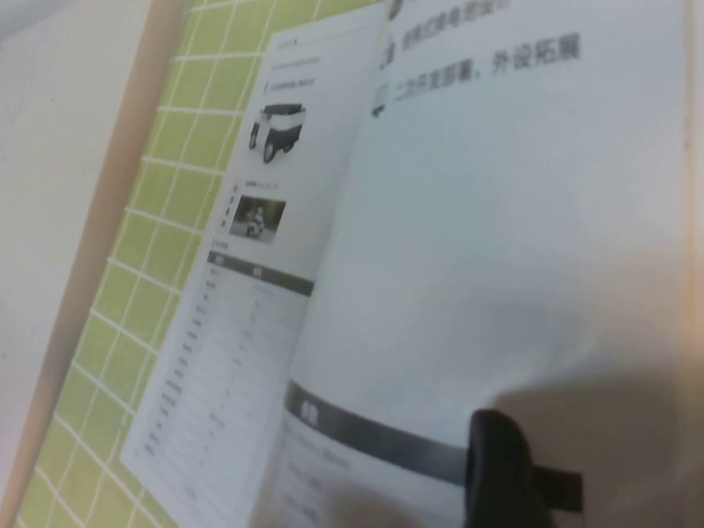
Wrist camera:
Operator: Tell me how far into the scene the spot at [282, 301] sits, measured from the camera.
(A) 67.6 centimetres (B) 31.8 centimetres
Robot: B
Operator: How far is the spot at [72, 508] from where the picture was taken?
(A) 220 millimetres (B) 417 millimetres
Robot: B
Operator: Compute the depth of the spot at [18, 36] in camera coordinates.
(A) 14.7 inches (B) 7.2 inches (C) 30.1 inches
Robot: C
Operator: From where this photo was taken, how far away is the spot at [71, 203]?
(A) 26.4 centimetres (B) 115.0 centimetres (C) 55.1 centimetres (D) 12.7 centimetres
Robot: C
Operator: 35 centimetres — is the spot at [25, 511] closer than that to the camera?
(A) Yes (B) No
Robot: B
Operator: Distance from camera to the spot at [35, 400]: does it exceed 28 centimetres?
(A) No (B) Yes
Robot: B
